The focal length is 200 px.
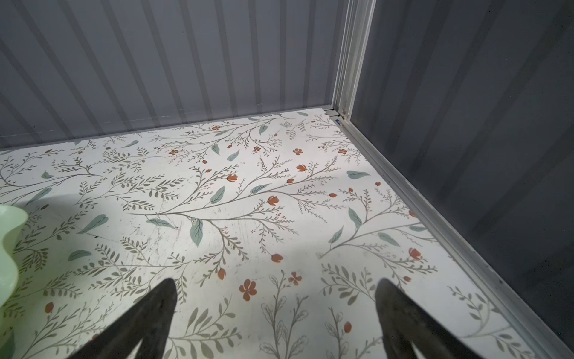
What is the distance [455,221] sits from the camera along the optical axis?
27.6 cm

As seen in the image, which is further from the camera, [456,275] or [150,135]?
[150,135]

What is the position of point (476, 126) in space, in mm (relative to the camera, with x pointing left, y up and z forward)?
(-234, 52, 235)

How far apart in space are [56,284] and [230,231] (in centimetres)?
17.2

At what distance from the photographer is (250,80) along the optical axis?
1.402ft

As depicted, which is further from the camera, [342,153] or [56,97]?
[56,97]

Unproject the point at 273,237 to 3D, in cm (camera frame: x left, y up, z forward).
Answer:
(0.4, -6.7, 22.8)

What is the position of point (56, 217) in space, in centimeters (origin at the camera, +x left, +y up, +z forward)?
(27.9, -5.1, 25.5)

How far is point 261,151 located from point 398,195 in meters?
0.21

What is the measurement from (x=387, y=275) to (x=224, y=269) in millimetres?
161

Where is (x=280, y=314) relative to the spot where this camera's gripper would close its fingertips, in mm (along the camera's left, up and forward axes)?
(-4, -64, 81)

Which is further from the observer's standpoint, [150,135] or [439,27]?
[150,135]

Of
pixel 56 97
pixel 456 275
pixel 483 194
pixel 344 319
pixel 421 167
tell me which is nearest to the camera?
pixel 344 319

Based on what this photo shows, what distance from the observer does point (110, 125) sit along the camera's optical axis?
0.42m

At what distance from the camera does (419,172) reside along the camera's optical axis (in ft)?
1.06

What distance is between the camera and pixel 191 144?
36.1 centimetres

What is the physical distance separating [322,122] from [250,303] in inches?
12.77

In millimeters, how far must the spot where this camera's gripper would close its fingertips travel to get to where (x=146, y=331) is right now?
51

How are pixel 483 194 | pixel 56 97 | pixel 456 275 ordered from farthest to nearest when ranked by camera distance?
1. pixel 56 97
2. pixel 483 194
3. pixel 456 275

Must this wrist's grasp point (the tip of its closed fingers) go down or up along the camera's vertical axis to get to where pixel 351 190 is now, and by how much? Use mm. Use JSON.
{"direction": "up", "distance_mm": 31}

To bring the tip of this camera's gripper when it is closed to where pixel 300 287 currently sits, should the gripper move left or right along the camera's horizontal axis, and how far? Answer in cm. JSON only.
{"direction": "right", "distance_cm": 2.3}

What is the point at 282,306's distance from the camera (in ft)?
0.59

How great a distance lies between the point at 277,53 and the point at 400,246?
38.1 cm

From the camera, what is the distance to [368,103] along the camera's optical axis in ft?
1.38

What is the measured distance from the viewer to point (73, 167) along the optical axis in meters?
0.32

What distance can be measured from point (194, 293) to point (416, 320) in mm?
183

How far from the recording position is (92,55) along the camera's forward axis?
1.132ft
